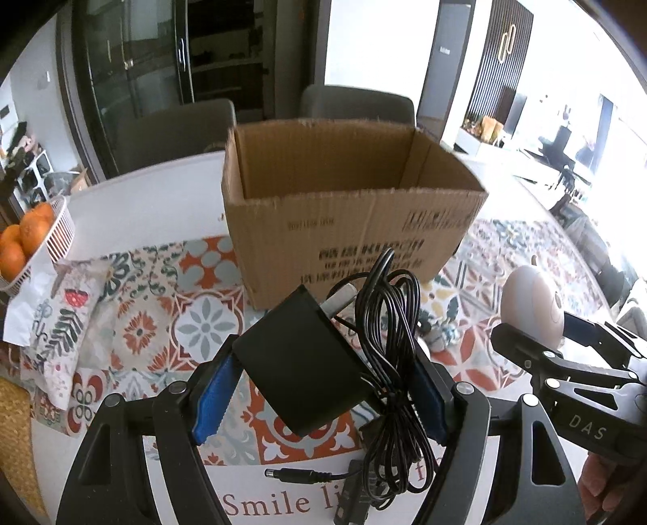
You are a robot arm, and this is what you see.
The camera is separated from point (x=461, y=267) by 32.9 cm.
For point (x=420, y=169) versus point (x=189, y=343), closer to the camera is point (x=189, y=343).
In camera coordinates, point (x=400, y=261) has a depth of 24.3 cm.
